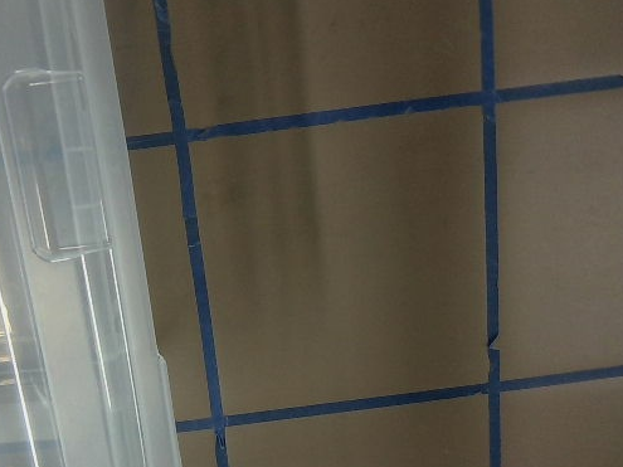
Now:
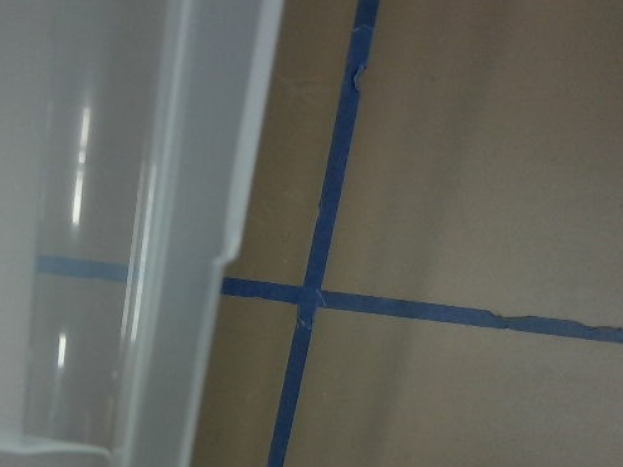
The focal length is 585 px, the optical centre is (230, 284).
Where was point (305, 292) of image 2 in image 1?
[484, 94]
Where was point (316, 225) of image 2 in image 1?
[481, 43]
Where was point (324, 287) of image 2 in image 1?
[497, 87]
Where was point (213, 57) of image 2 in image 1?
out of view
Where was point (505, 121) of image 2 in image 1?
out of view
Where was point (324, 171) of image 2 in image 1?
[478, 3]
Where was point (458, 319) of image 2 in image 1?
[600, 86]
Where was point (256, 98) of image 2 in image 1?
out of view
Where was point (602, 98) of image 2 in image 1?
out of view
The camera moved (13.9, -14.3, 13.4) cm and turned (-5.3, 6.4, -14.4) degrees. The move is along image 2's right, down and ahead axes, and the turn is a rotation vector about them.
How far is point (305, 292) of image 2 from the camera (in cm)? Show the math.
Same point in image 1: (484, 94)
Lens distortion: small
With the camera's turn undone = (484, 94) rotated by (5.3, -6.4, 14.4) degrees = (461, 104)
Parallax in y = 104 − 292 = -188 px
Pixels from centre = 104 − 284 = -180 px
Depth = (focal length × move down − pixels from centre × move ahead) / parallax = (585 × (-14.3) − (-180) × 13.4) / (-188) = (-8365.5 − (-2412)) / (-188) = -5953.5 / (-188) = 31.7 cm
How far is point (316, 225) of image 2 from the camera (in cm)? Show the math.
Same point in image 1: (481, 43)
Lens distortion: small
With the camera's turn undone = (481, 43) rotated by (5.3, -6.4, 14.4) degrees = (472, 53)
Parallax in y = 53 − 225 = -172 px
Pixels from centre = 53 − 284 = -231 px
Depth = (focal length × move down − pixels from centre × move ahead) / parallax = (585 × (-14.3) − (-231) × 13.4) / (-172) = (-8365.5 − (-3095.4)) / (-172) = -5270.1 / (-172) = 30.6 cm
